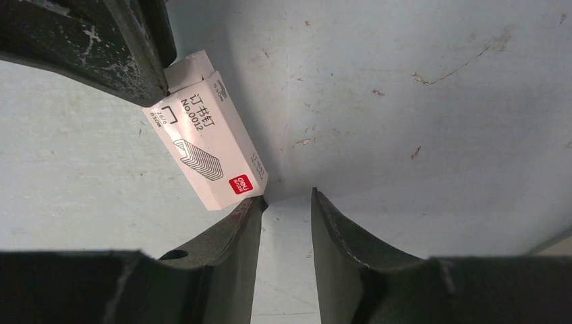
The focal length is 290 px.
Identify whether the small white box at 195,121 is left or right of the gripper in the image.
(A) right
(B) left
B
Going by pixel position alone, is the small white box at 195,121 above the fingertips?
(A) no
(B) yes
B
